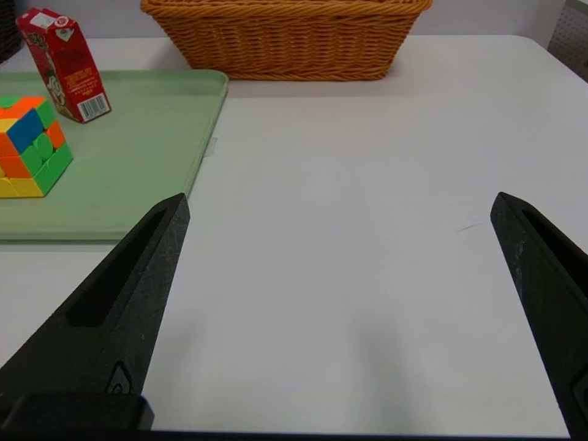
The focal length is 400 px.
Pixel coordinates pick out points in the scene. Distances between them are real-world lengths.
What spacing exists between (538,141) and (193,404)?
1.132ft

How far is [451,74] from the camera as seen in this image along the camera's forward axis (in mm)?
461

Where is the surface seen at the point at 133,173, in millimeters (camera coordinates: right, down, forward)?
(-130, -38, 324)

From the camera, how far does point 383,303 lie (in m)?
0.22

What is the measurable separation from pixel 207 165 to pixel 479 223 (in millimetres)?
215

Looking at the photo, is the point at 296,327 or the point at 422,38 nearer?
the point at 296,327

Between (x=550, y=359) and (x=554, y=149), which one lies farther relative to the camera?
(x=554, y=149)

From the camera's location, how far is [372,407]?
0.18m

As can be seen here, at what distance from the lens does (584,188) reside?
294mm

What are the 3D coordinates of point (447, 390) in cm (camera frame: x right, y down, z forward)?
(7.3, 8.1, 18.5)

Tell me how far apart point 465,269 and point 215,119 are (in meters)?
0.26

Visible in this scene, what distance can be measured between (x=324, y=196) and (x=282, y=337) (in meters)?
0.12

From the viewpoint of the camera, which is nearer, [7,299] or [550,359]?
[550,359]

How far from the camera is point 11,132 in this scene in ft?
0.89

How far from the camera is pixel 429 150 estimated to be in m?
0.34

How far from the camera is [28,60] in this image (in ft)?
1.73

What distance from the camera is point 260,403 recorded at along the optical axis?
184mm

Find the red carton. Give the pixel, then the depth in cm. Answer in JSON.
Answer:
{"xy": [64, 64], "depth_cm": 35.3}
